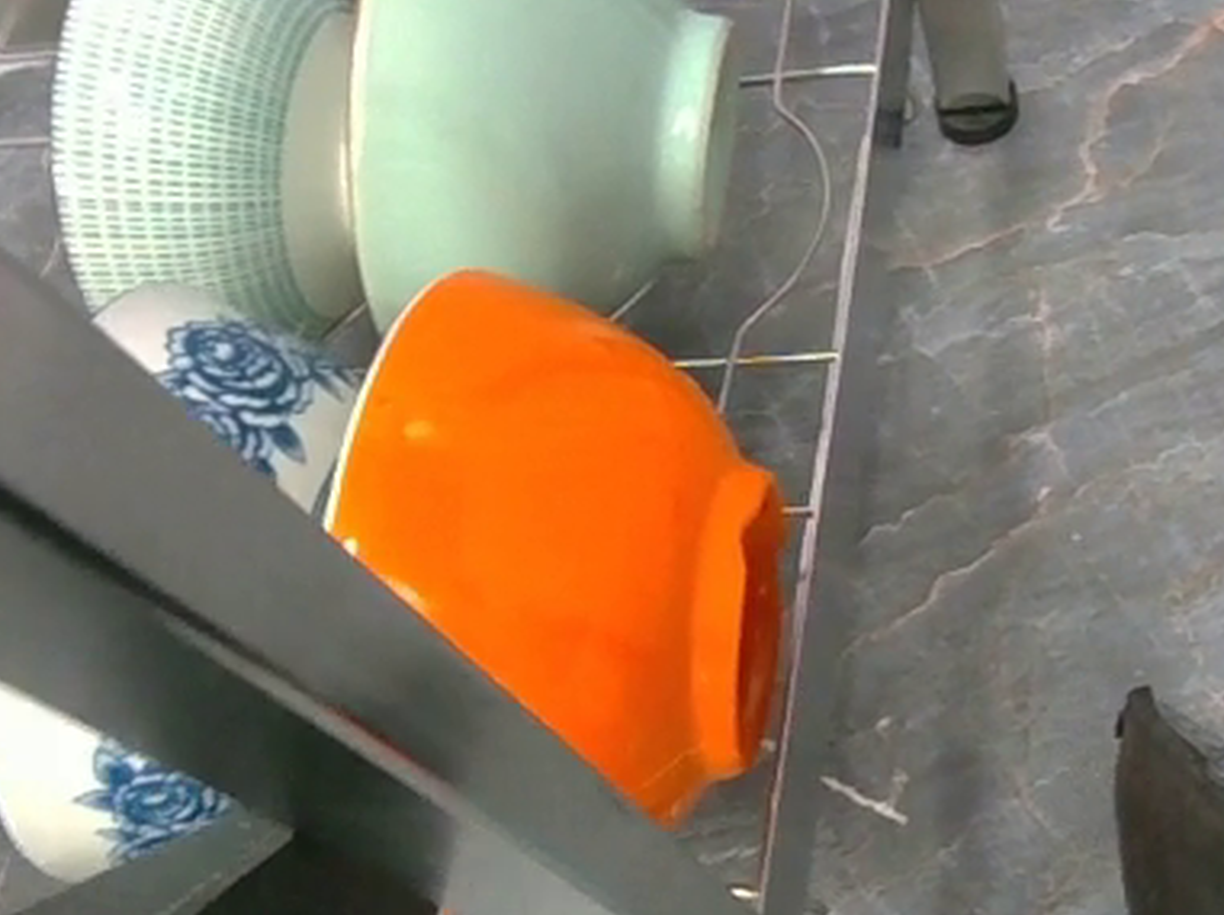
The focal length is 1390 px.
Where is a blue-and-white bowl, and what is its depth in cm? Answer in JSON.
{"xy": [97, 801], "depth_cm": 23.4}
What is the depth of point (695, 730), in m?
0.23
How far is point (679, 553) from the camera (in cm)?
22.0
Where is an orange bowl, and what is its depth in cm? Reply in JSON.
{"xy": [550, 508], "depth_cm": 20.8}
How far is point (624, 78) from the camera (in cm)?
27.9
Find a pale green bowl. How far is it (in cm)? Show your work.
Location: (544, 91)
Edge pixels: (351, 67), (727, 67)
Span in pixels = 727 - 351 = 376 px
Physical span ≈ 7.6 cm
Distance = focal length · physical span / span in pixels = 1390 · 7.6 / 376 = 28.1 cm
